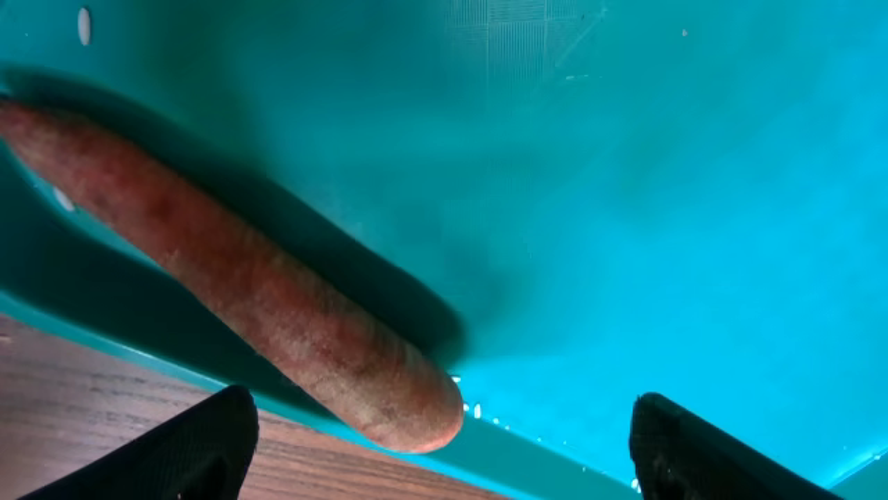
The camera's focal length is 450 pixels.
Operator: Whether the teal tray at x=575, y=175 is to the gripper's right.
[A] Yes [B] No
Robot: A
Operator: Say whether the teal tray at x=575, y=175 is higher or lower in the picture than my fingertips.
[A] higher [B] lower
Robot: A
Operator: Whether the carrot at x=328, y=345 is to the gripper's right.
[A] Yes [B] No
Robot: B
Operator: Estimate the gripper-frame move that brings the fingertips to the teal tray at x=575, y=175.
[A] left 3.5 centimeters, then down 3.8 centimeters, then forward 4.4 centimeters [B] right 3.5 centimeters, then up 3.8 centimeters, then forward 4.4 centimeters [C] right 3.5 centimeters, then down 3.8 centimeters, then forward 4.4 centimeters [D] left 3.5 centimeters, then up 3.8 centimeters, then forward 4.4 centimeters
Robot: B
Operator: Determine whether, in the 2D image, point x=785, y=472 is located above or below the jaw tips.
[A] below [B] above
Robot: A
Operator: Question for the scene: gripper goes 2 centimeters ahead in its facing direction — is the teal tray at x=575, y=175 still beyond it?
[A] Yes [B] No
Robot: A
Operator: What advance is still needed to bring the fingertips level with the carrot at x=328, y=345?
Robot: 1.1 centimeters
